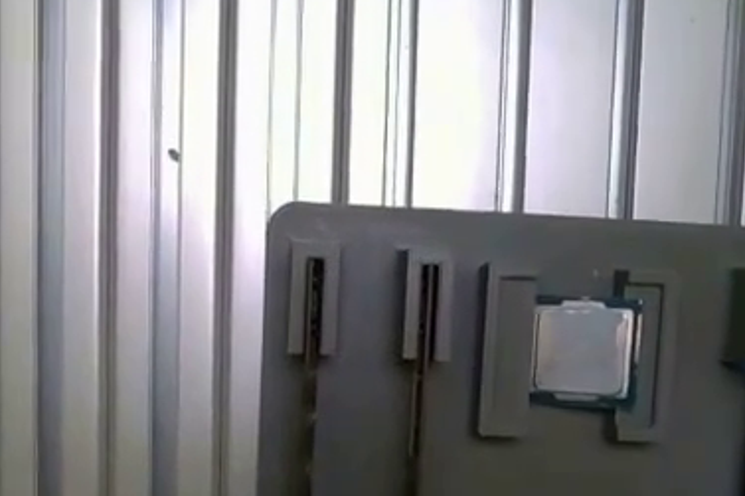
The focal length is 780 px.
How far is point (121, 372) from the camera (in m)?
0.27
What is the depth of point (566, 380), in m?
0.26
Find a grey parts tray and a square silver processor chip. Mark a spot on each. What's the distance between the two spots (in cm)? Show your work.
Grey parts tray: pixel (398, 311), depth ~ 26.3 cm
Square silver processor chip: pixel (583, 336), depth ~ 25.9 cm
Offset across the image ~ 6.2 cm
Depth offset = 26.3 - 25.9 = 0.4 cm
Distance = sqrt(offset across the image**2 + depth offset**2) = sqrt(6.2**2 + 0.4**2) = 6.2 cm
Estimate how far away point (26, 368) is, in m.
0.27
